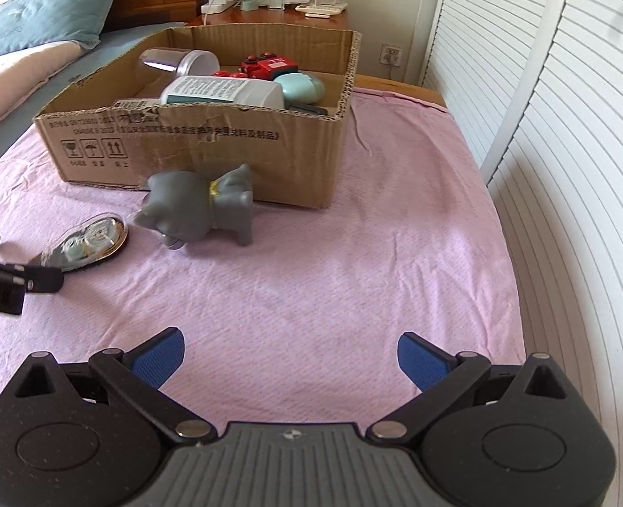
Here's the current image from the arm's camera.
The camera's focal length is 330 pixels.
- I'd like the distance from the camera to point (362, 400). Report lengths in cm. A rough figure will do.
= 16
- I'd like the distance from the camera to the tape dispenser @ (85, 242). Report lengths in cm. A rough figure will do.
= 20
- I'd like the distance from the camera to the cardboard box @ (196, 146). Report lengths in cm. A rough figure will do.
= 20
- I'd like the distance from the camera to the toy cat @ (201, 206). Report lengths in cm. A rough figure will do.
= 19
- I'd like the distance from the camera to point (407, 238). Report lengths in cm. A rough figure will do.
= 23
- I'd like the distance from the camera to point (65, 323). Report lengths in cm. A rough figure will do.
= 17
